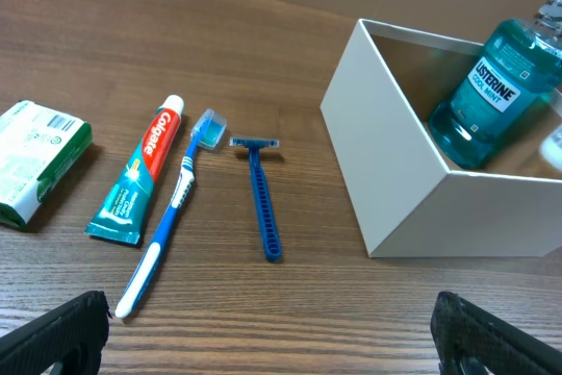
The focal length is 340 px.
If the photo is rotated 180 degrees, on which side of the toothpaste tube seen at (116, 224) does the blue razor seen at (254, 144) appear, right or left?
left
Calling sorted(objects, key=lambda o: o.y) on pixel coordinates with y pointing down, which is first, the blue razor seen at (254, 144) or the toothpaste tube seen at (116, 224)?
the blue razor
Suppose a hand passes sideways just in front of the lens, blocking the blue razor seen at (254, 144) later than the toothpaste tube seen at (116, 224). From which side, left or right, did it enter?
left
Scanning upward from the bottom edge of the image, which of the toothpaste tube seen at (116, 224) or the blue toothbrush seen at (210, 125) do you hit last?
the blue toothbrush
